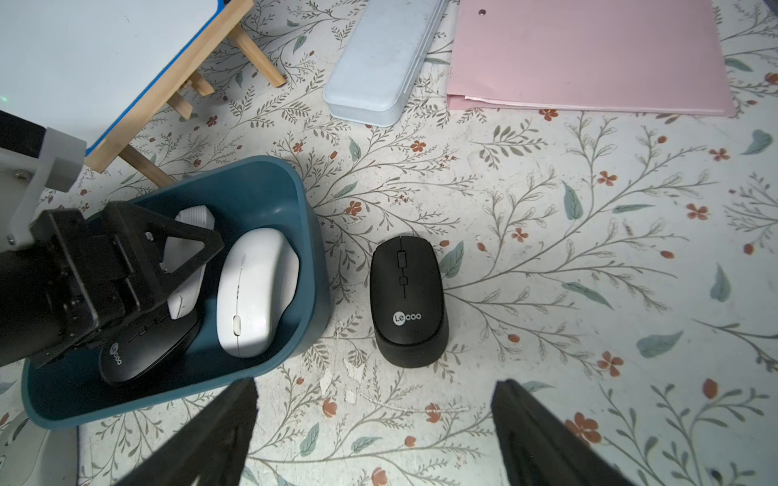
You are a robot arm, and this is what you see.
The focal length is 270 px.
Hey, how wide's the white mouse near x=252, y=294 in m? Return JSON.
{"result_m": 0.063}
If I drew a straight line from the white mouse near x=252, y=294 to the black mouse near x=142, y=354, how long would it be in m? Return JSON.
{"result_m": 0.109}
Depth estimate for the pale grey-white mouse near x=187, y=295, please. In m, please. Return JSON.
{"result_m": 0.218}
